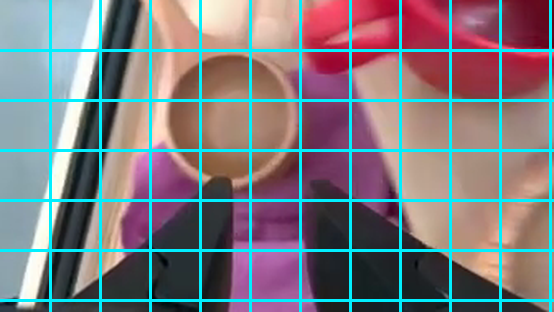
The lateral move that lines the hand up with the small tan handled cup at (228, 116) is 1.1cm to the left.
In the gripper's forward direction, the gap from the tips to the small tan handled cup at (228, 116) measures 26.6cm.
